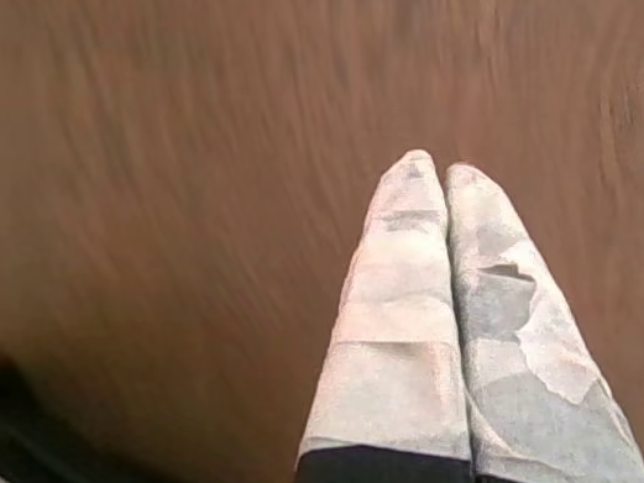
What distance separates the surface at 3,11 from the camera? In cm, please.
63.2 centimetres
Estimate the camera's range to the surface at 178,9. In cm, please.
62.1 centimetres
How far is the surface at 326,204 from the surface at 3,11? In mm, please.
294 millimetres
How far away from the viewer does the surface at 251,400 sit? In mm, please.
664 millimetres
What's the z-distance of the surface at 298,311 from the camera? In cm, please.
64.9 centimetres
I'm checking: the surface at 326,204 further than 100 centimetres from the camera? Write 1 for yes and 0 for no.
0
